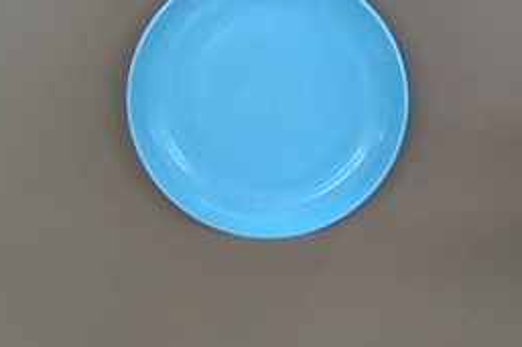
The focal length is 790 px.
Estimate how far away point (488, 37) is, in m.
0.57
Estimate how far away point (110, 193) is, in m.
0.59
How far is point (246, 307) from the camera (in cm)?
60.7
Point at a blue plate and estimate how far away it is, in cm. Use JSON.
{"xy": [269, 76], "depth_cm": 57.3}
